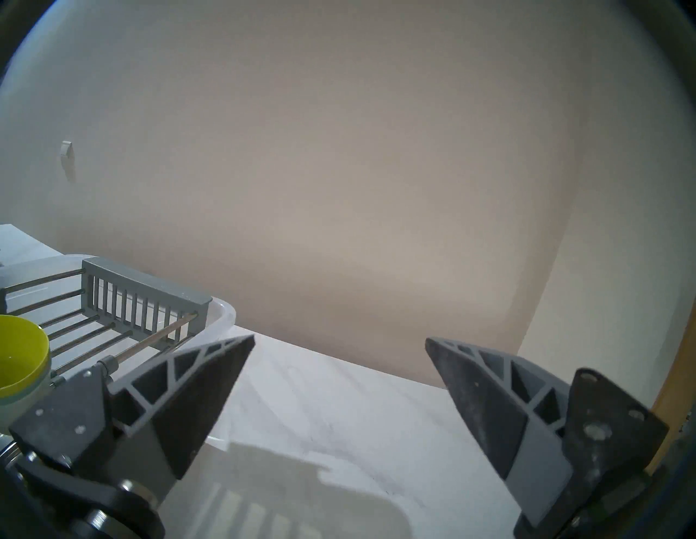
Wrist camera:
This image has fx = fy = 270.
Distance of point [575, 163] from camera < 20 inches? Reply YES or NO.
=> NO.
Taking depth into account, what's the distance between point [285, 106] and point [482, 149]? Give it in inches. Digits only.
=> 28.2
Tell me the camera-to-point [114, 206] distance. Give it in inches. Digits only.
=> 39.5
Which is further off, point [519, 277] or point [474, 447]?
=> point [519, 277]
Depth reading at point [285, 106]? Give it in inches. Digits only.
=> 35.6
